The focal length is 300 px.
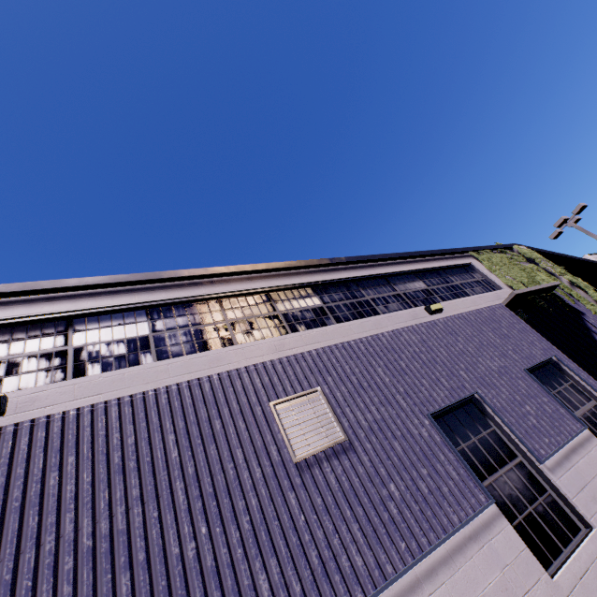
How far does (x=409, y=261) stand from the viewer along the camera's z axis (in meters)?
9.96

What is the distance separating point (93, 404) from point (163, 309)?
7.33 ft

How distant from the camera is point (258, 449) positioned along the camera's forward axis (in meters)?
4.44

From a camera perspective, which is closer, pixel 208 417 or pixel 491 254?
pixel 208 417

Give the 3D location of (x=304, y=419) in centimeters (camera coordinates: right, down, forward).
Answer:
(10, 201, 494)

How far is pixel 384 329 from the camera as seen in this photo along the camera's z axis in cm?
712

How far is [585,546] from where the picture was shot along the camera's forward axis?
4.57 metres

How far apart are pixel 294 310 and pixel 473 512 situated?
15.7ft

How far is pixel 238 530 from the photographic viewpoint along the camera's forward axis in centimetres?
369

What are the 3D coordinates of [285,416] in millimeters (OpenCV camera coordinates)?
(-206, 1943, 4896)

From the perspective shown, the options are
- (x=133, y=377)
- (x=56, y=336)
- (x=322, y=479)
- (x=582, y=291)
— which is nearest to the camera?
(x=322, y=479)

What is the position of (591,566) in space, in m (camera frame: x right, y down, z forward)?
(4.29, 3.93, 4.38)

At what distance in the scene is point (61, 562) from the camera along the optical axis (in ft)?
10.3

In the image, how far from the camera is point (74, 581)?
10.0 ft

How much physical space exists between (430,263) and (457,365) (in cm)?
446

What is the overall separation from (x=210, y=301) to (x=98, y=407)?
2.89 metres

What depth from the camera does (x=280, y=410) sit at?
4.95 metres

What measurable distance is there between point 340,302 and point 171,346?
4119mm

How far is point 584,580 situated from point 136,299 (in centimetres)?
844

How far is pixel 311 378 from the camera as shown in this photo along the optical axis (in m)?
5.60

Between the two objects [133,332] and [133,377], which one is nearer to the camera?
[133,377]

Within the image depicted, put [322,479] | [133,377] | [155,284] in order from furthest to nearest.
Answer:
[155,284] → [133,377] → [322,479]

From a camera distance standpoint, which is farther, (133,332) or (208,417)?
(133,332)
